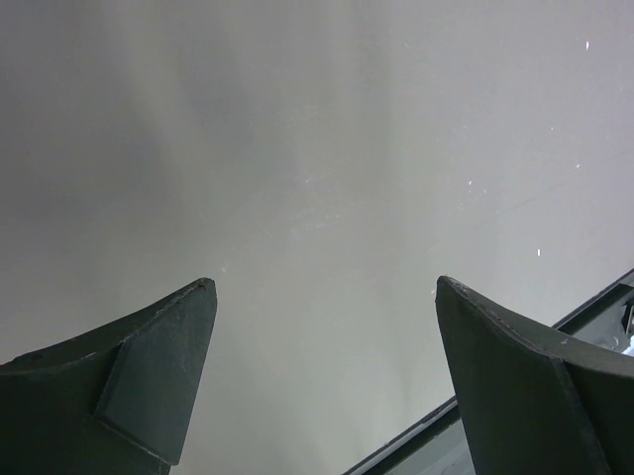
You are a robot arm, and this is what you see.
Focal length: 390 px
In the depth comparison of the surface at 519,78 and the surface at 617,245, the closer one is the surface at 519,78.
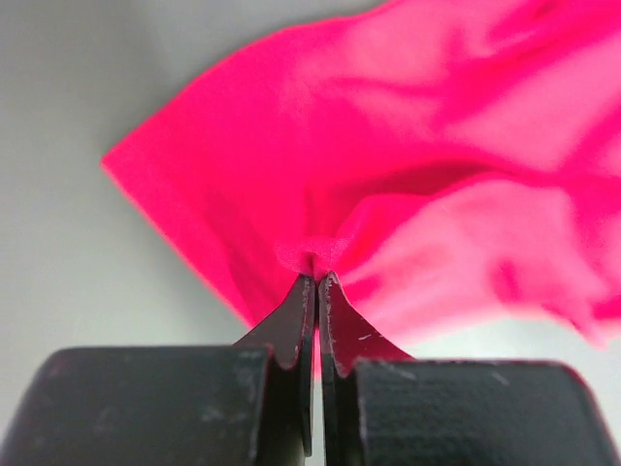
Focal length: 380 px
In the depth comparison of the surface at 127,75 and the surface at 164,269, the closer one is the surface at 127,75.
